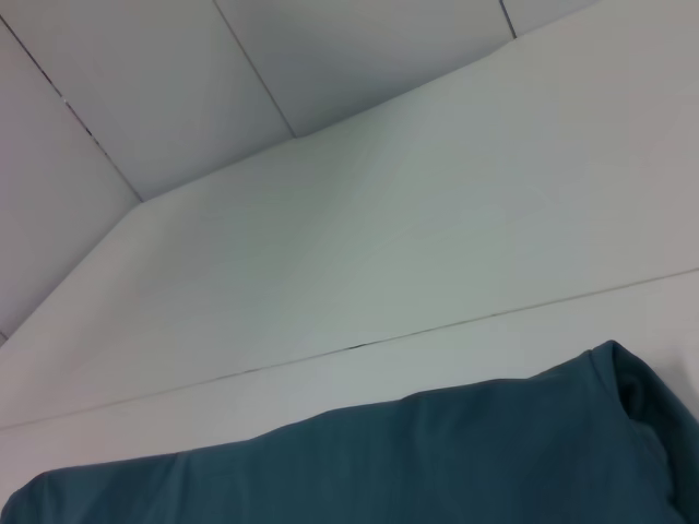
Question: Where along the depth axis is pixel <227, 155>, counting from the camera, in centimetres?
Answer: 116.3

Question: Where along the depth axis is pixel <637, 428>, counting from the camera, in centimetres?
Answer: 31.1

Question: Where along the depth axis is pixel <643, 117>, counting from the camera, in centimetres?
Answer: 57.9

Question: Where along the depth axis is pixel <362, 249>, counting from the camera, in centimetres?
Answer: 64.9

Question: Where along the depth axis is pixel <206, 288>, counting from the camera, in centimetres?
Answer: 77.2

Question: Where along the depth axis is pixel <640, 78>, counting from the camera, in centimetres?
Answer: 64.1

